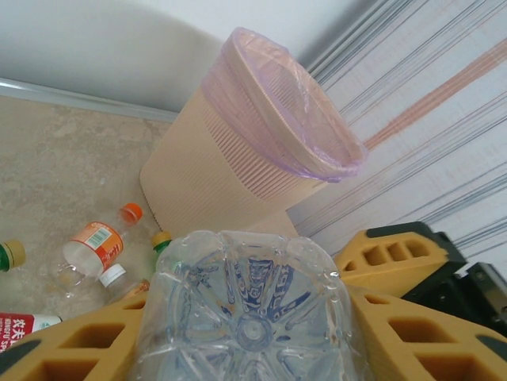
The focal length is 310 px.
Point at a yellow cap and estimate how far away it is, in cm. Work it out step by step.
Location: (161, 237)
Endpoints: (151, 242), (169, 234)
Size in the image = √((169 − 151)² + (242 − 234)²) = 20 px
Physical size ≈ 2.9 cm
Depth = focal length × physical size ÷ size in the image = 310 × 2.9 ÷ 20 = 45.0 cm
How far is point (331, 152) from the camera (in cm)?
55.7
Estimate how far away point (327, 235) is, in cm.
85.6
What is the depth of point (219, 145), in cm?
41.6
